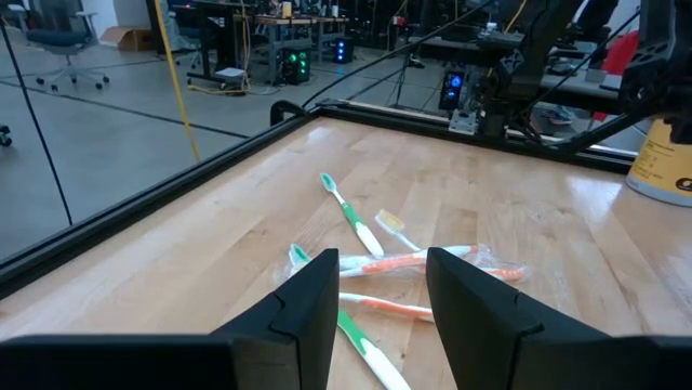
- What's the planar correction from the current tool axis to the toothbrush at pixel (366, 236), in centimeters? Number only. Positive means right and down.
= [0.8, 11.3]
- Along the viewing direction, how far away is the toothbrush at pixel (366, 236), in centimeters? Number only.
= 38.0
